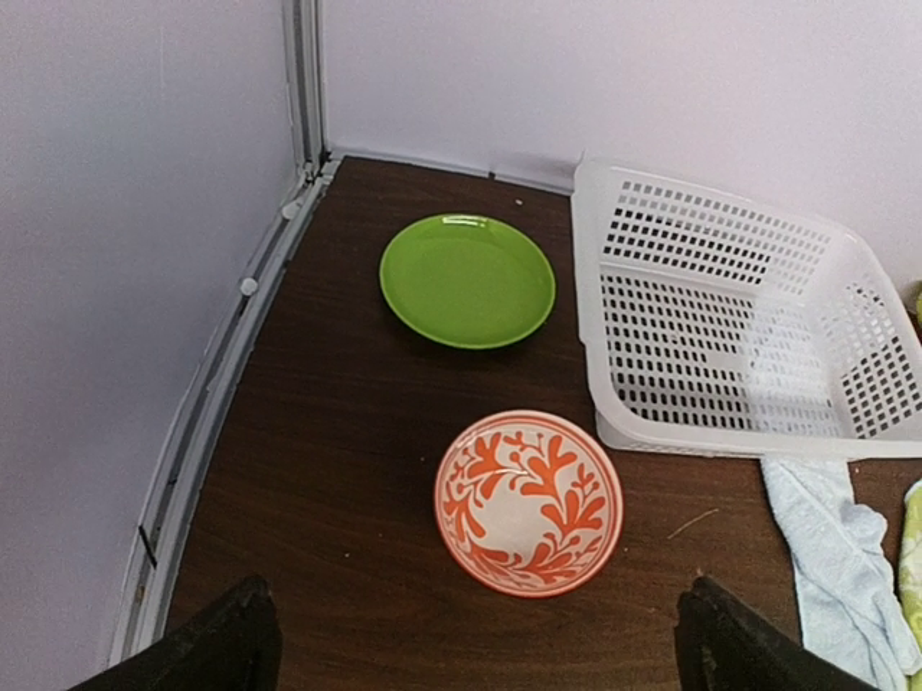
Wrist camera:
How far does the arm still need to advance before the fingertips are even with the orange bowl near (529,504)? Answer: 18.6 centimeters
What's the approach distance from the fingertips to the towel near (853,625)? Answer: 10.8 centimeters
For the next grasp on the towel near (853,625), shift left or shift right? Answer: right
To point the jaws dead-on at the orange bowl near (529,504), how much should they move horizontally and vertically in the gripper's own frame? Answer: right: 3.5 centimeters, down: 13.2 centimeters
